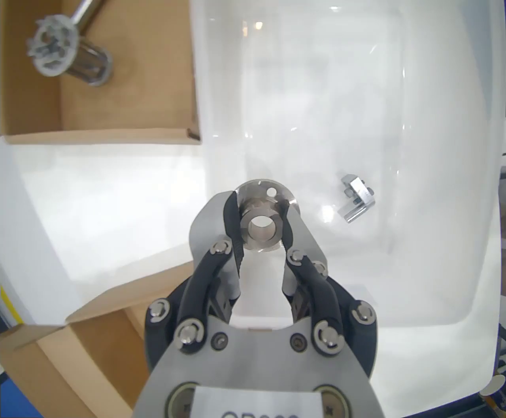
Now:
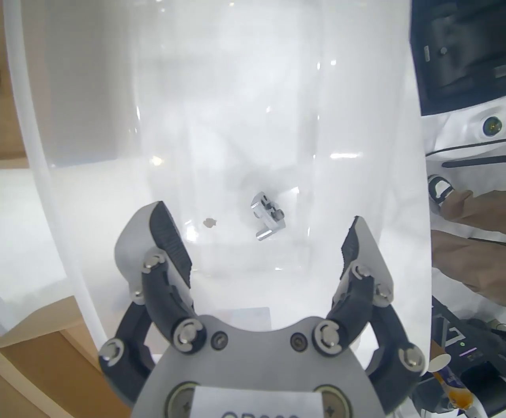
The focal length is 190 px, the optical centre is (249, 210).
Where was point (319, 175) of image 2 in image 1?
[407, 157]
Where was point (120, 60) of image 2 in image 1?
[233, 60]
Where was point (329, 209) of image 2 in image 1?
[416, 192]
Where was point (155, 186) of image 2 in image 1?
[252, 169]
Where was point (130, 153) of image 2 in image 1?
[234, 138]
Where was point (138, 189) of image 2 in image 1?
[236, 171]
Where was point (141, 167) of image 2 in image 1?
[241, 151]
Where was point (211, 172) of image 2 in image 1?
[305, 155]
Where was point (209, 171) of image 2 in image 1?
[303, 155]
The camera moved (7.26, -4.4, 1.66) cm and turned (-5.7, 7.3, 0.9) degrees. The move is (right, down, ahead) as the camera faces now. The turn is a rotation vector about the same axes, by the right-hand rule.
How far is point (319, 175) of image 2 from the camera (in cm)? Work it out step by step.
In image 1: (407, 157)
Lens distortion: too large to triangulate
Estimated depth: about 19.5 cm
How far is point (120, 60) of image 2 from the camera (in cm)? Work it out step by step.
In image 1: (233, 60)
Lens distortion: too large to triangulate
Estimated depth: about 15.8 cm
